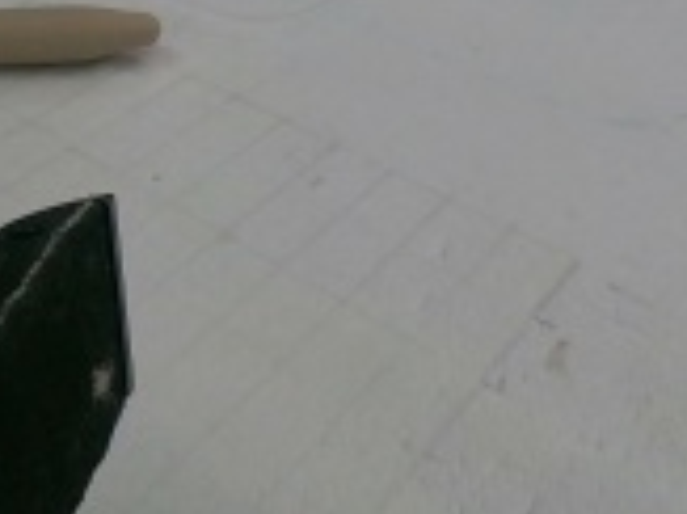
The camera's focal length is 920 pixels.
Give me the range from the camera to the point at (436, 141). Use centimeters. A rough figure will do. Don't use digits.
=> twenty-seven centimetres
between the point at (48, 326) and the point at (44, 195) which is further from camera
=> the point at (44, 195)
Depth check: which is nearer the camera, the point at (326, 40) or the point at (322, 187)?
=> the point at (322, 187)
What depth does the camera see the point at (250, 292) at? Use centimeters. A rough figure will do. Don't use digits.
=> twenty-two centimetres
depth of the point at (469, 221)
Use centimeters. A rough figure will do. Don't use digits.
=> twenty-four centimetres
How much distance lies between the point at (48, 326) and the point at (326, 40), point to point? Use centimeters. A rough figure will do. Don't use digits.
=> twenty-four centimetres
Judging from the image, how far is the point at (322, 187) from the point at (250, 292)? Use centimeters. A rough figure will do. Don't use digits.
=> four centimetres
